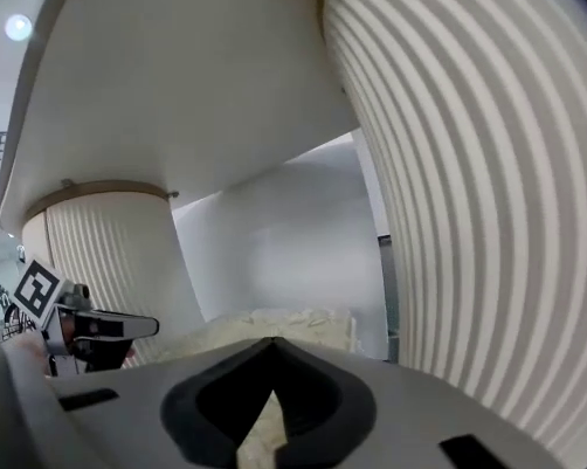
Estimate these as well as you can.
Q1. How far away does the point at (434, 301) sit from the point where this was shot?
A1. 110 millimetres

Q2. Is the point at (191, 129) set back farther from the camera than the point at (167, 256)? True or false?
A2. False

Q3. From this vantage point, how far off is the point at (225, 129)?
A3. 241 millimetres

Q4. Looking at this photo, what's the depth of the point at (154, 264)?
A4. 284 millimetres

Q5. Tell me how far it is between the point at (167, 256) and the point at (191, 129).
A5. 258 millimetres

Q6. Check whether the point at (361, 187) lies at a greater depth than the point at (111, 219). True or false?
A6. True

Q7. What is the distance between the point at (154, 264) and the point at (434, 301), measured point to point?
A7. 419 millimetres

